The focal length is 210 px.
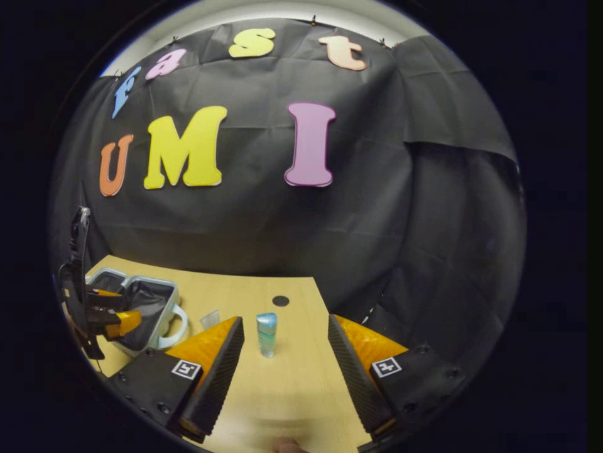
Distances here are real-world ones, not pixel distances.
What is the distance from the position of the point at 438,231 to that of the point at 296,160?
0.597 metres

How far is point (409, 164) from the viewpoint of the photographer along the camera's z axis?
0.690 m

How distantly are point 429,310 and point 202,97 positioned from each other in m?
1.287

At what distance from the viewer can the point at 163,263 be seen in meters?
0.669

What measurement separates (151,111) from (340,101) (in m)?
0.746

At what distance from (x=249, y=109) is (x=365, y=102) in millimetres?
427

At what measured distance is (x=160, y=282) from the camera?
0.489 m

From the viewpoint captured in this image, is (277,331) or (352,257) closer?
(277,331)

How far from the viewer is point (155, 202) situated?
591mm

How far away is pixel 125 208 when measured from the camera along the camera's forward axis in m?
0.588

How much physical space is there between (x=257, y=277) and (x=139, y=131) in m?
0.852

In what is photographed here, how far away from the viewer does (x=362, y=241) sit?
732 mm

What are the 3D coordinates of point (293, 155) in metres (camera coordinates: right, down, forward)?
(-0.022, -0.251, 0.577)

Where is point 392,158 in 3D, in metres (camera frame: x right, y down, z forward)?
(0.358, -0.298, 0.673)

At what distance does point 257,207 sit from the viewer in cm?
62.5

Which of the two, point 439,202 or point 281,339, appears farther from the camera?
point 439,202

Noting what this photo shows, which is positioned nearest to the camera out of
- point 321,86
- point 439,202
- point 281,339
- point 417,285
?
point 281,339

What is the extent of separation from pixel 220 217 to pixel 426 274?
82.0 cm

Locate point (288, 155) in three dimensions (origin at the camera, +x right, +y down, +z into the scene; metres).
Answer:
(-0.037, -0.249, 0.577)

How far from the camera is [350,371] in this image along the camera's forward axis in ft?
0.244

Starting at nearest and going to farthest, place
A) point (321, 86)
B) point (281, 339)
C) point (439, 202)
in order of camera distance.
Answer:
point (281, 339) < point (321, 86) < point (439, 202)

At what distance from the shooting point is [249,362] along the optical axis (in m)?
0.336

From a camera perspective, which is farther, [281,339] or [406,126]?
[406,126]
